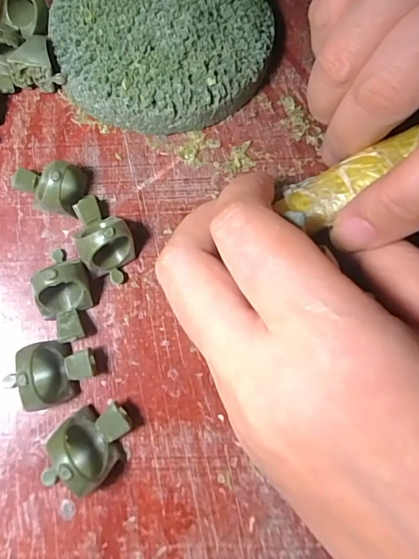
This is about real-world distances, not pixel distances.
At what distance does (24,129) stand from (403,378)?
0.163 metres

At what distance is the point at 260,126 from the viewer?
0.191 metres

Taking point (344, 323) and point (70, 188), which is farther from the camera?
point (70, 188)

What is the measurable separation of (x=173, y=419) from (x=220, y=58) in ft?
0.469

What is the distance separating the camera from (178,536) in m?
0.167

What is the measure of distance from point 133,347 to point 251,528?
66 millimetres

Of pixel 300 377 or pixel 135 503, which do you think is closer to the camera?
pixel 300 377

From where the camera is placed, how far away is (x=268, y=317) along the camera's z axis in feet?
0.394

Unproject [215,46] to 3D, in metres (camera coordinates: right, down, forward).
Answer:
(0.004, -0.103, 0.170)

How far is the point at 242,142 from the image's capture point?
188 mm

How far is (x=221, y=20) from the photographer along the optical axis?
0.171 m

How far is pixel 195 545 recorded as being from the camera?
0.168 meters

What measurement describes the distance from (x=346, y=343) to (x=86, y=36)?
0.501 ft

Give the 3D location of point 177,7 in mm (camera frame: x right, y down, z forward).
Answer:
(-12, -122, 165)

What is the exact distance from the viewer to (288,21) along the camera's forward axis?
0.201 metres

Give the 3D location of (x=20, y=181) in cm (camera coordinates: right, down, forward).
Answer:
(-7.8, -4.1, 16.0)

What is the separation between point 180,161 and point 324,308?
99mm

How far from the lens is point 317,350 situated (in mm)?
111

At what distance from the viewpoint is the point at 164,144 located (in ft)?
0.599

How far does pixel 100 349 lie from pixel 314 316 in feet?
0.289
